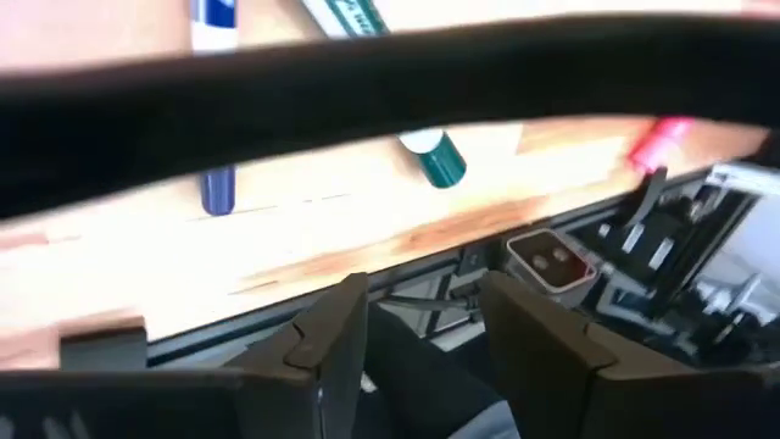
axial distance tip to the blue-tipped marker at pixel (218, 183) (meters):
0.023
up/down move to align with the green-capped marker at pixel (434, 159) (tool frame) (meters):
up by 0.025
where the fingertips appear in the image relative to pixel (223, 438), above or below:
above
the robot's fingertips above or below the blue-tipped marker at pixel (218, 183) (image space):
below
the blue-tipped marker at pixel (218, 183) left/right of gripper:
left
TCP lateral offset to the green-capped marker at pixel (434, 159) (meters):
right by 0.007
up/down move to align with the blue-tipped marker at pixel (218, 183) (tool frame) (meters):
up by 0.025
